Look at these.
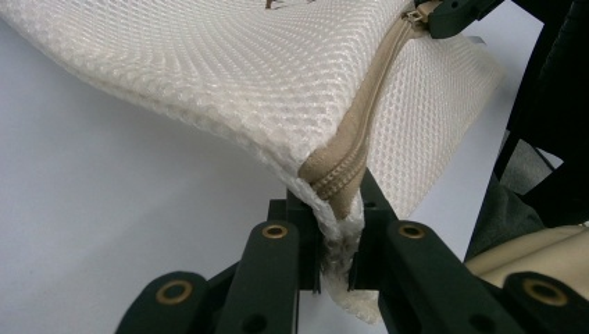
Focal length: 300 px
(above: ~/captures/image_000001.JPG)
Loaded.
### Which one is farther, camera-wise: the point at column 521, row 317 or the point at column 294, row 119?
Measured from the camera, the farther of the point at column 521, row 317 and the point at column 294, row 119 is the point at column 294, row 119.

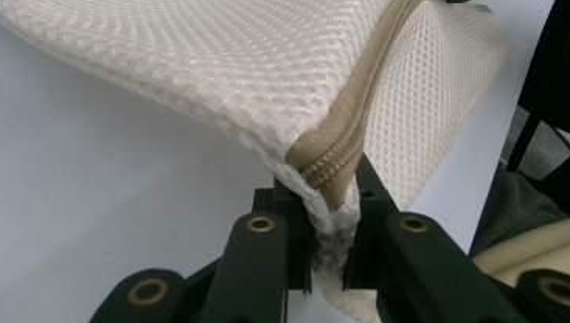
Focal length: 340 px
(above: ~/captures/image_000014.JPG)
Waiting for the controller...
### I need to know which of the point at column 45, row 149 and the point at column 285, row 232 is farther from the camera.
Of the two, the point at column 45, row 149 and the point at column 285, row 232, the farther is the point at column 45, row 149.

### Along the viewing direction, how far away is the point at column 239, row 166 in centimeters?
Seen from the camera, the point at column 239, row 166 lies at a depth of 12.6 centimeters.

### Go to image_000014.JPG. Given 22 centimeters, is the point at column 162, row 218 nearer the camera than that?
Yes

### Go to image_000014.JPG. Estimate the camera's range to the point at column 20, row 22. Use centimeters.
The z-distance from the camera to the point at column 20, row 22 is 9.0 centimeters.

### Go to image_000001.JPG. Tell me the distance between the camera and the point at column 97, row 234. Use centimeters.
The point at column 97, row 234 appears at a camera distance of 10.3 centimeters.

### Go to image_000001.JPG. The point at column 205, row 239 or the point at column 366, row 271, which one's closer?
When the point at column 366, row 271 and the point at column 205, row 239 are compared by distance to the camera, the closer is the point at column 366, row 271.

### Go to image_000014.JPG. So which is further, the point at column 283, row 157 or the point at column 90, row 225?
Of the point at column 283, row 157 and the point at column 90, row 225, the one farther from the camera is the point at column 90, row 225.

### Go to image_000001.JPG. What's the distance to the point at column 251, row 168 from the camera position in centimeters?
The range from the camera to the point at column 251, row 168 is 12.7 centimeters.

